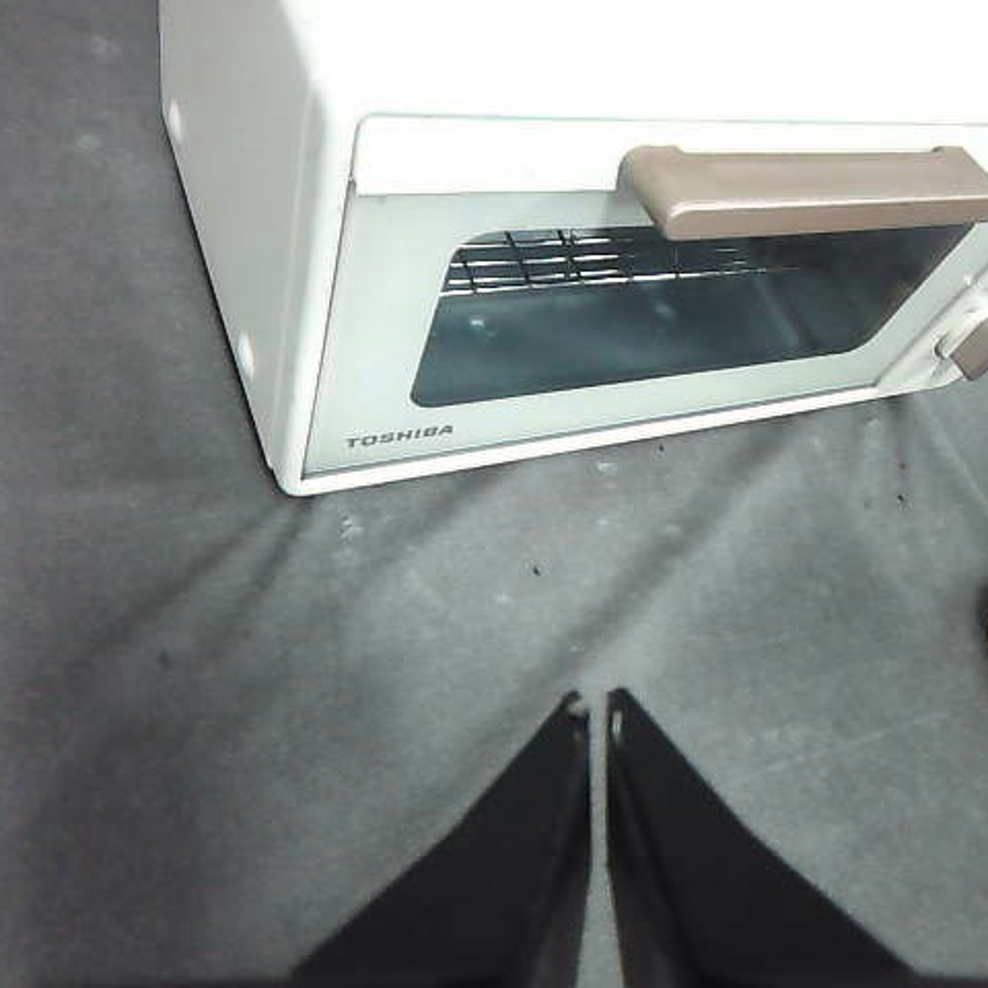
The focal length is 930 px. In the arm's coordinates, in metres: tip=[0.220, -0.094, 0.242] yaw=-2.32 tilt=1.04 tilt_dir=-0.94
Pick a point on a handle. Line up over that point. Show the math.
Handle: pixel (696, 196)
Spot straight below the gripper: (397, 980)
Gap right in the picture ≈ 0.033 m
Gap up in the picture ≈ 0.155 m
Picture right, in the arm's axes = (cos(yaw), sin(yaw)) = (cos(-2.32), sin(-2.32)) = (-0.681, -0.732)
Picture up, in the arm's axes = (-sin(yaw), cos(yaw)) = (0.732, -0.681)
Move = gap right · picture right + gap up · picture up = 0.033 · (-0.681, -0.732) + 0.155 · (0.732, -0.681) = (0.091, -0.130) m
New position = tip + move = (0.220, -0.094) + (0.091, -0.130) = (0.311, -0.224) m
Distance to move = √(0.091² + (-0.130)²) = 0.159 m
Lined up to begin with (within 0.02 m)? 0.159 ≥ 0.02, so no
